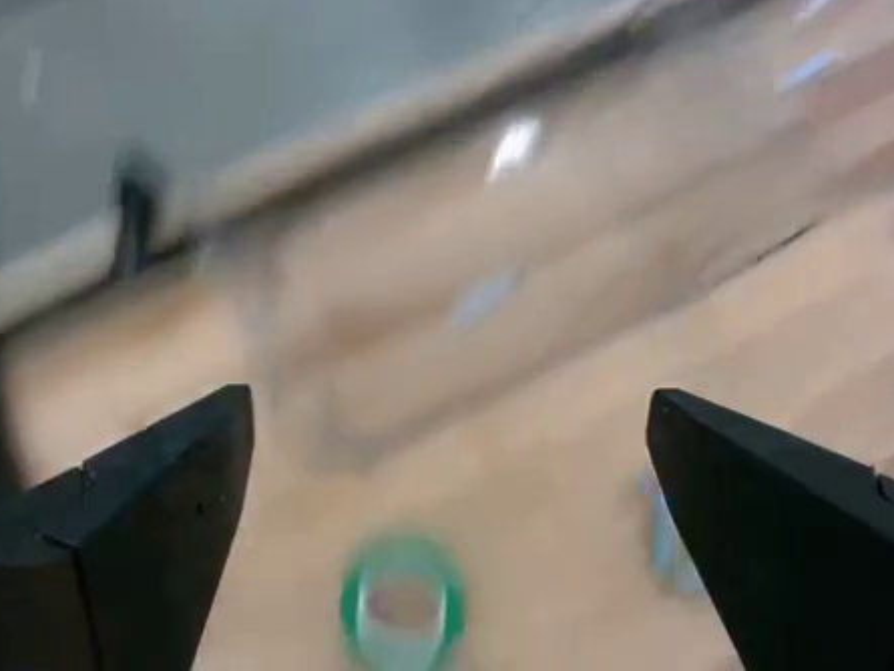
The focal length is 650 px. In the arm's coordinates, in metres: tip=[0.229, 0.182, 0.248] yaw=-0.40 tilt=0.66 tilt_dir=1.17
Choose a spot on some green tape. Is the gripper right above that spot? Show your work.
Green tape: at (402, 601)
Where the gripper would land: (410, 495)
Offset right in the image ≈ -0.004 m
Offset up in the image ≈ -0.053 m
Image right, in the arm's axes = (cos(yaw), sin(yaw)) = (cos(-0.40), sin(-0.40)) = (0.921, -0.389)
Image up, in the arm's axes = (-sin(yaw), cos(yaw)) = (0.389, 0.921)
Move = offset right * image right + offset up * image up = -0.004 * (0.921, -0.389) + (-0.053) * (0.389, 0.921) = (-0.024, -0.047) m
New position = tip + move = (0.229, 0.182) + (-0.024, -0.047) = (0.205, 0.135) m
Distance to move = sqrt((-0.024)^2 + (-0.047)^2) = 0.053 m
Lined up (within 0.02 m)? 0.053 >= 0.02, so no
